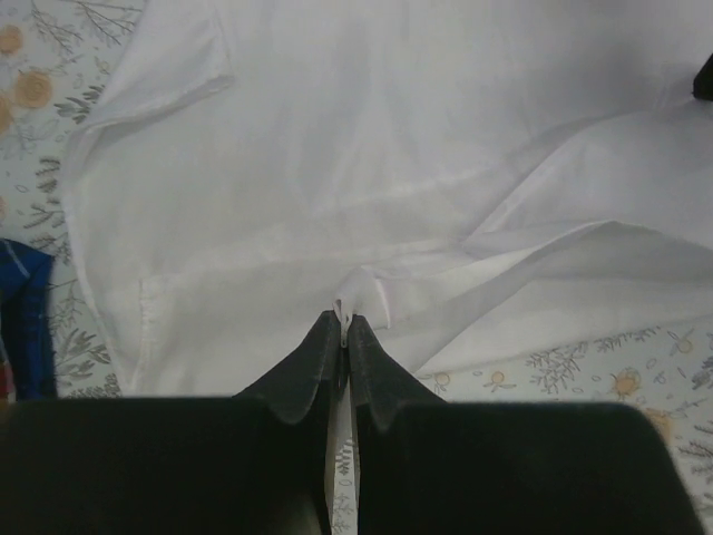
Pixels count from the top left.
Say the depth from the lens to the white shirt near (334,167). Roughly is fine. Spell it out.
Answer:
thirty-one centimetres
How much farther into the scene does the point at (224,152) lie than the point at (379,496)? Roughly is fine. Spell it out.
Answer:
twenty-six centimetres
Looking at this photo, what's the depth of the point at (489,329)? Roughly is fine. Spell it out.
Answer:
thirty-one centimetres
